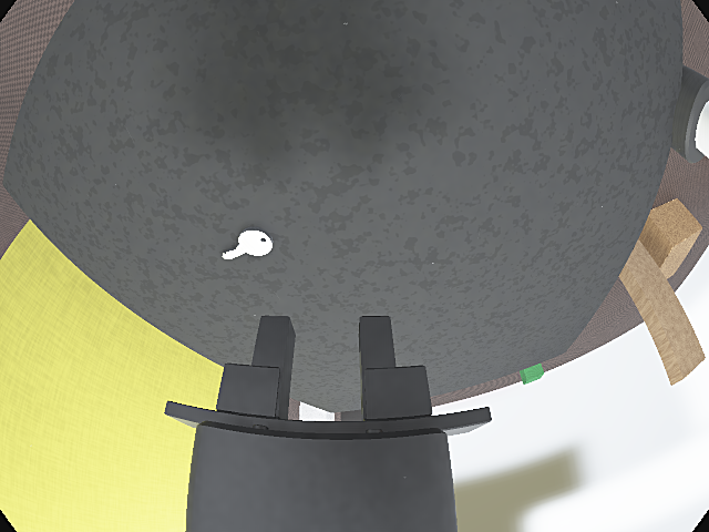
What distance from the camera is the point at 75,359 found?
0.944 feet

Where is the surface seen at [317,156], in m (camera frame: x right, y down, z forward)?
(-0.019, -0.057, 0.130)

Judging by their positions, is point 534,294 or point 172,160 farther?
point 534,294

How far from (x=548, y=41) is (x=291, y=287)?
0.241 metres

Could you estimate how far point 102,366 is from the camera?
34.3cm

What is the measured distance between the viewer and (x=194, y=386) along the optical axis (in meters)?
0.563

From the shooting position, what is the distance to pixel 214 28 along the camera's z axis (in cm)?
7.3

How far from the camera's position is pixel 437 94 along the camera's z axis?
10.6cm

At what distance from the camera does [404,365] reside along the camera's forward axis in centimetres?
35.8

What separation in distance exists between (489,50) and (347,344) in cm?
28.9

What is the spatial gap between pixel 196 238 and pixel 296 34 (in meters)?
0.143

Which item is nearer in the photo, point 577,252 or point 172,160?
point 172,160

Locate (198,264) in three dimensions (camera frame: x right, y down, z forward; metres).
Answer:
(-0.121, -0.001, 0.183)

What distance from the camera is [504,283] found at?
0.738 feet

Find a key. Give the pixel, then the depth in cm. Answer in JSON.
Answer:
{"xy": [250, 243], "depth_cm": 16.7}

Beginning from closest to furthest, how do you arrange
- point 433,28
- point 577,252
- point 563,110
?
point 433,28
point 563,110
point 577,252

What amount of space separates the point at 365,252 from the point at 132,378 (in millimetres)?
593

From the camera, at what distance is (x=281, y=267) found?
192mm
